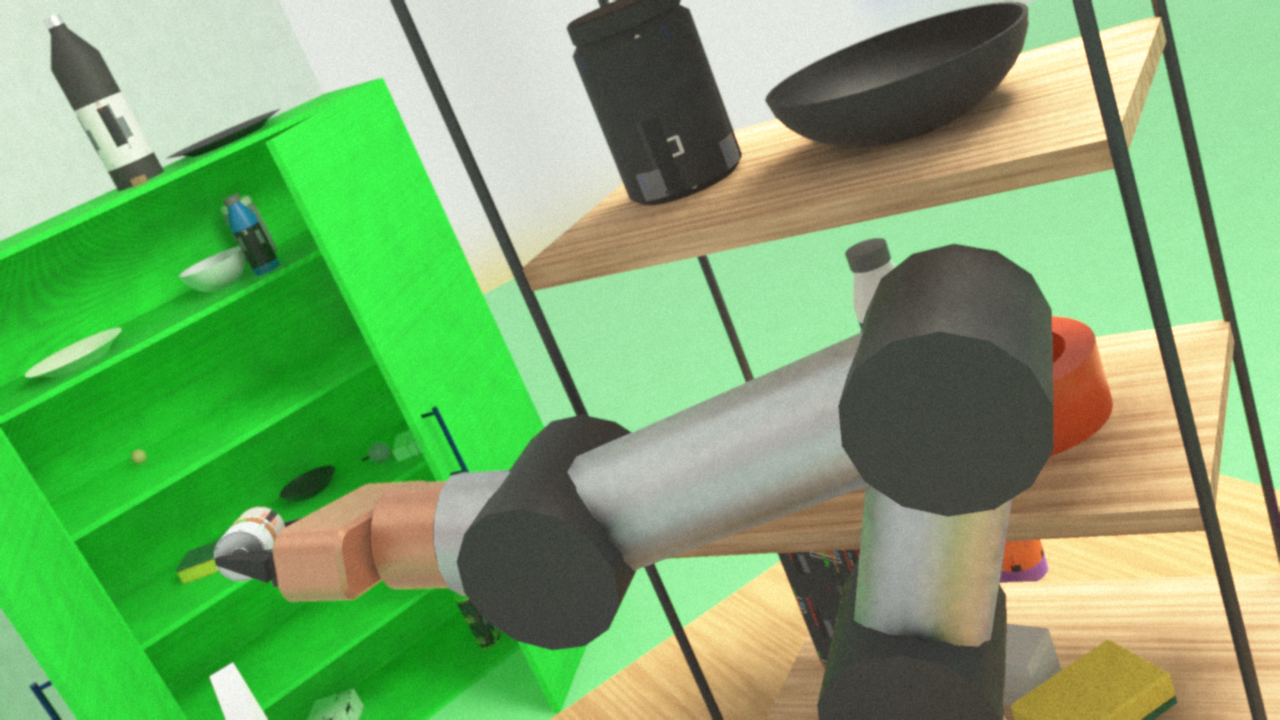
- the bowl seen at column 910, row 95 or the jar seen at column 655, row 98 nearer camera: the bowl
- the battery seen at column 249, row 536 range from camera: 30.1 inches
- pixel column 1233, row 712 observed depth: 31.7 inches
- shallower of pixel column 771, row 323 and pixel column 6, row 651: pixel column 6, row 651
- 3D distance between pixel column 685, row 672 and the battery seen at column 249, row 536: 18.7 inches
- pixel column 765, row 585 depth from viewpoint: 46.4 inches
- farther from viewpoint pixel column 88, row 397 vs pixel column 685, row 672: pixel column 88, row 397
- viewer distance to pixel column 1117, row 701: 32.1 inches
